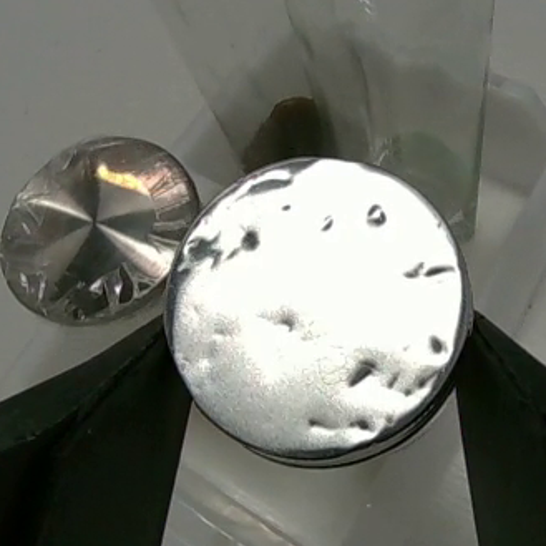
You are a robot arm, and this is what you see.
- the silver-lidded shaker aperture needed: 5.5 centimetres
- the silver-lidded shaker camera depth: 11.8 centimetres
